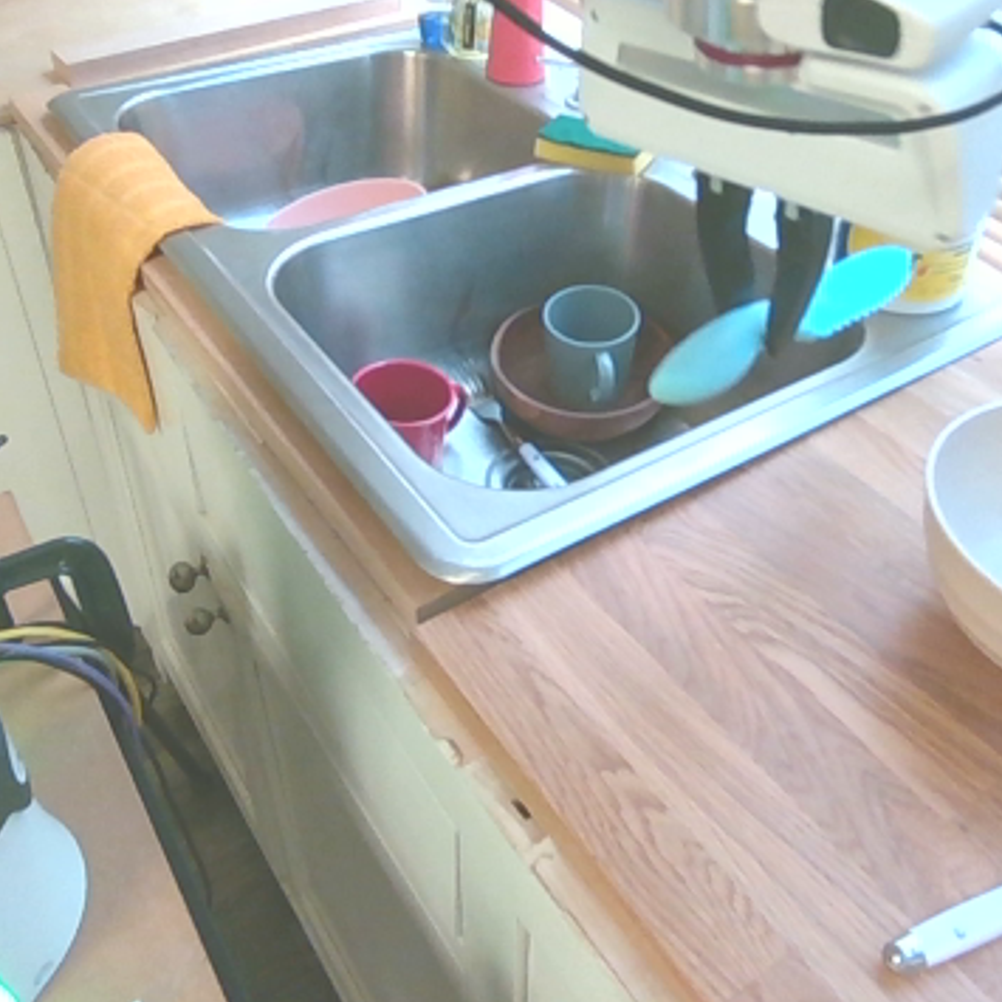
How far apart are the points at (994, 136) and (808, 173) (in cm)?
7.5
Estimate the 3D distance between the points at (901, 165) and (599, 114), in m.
0.16
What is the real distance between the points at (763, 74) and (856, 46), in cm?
6.1
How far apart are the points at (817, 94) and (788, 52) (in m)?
0.02
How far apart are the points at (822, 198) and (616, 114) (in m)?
0.11
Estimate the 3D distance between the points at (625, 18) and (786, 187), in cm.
10.4
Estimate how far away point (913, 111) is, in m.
0.41
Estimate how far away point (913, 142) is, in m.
0.42
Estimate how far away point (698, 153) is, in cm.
50.5
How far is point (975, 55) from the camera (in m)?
0.40
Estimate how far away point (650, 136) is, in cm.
52.1
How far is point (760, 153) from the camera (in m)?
0.48
